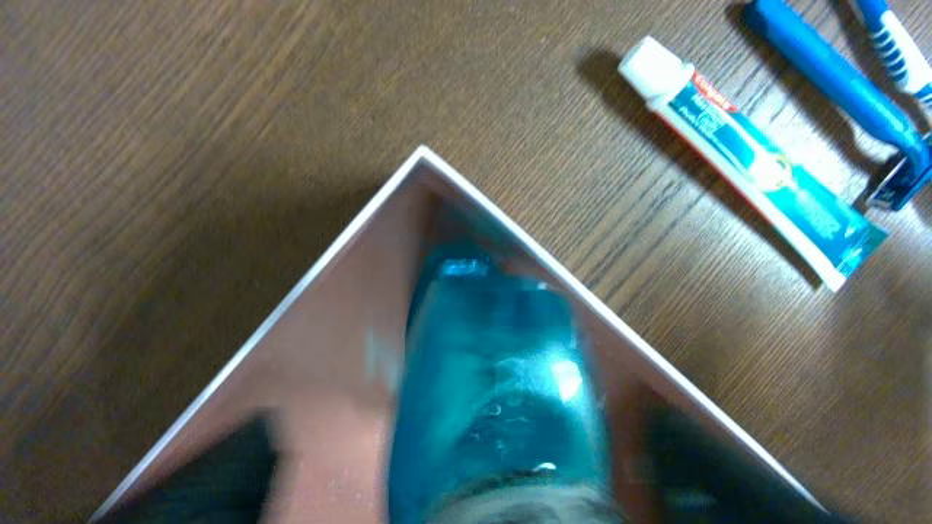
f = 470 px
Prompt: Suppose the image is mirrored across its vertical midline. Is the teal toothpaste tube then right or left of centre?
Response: left

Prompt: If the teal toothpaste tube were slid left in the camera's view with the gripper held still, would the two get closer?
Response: yes

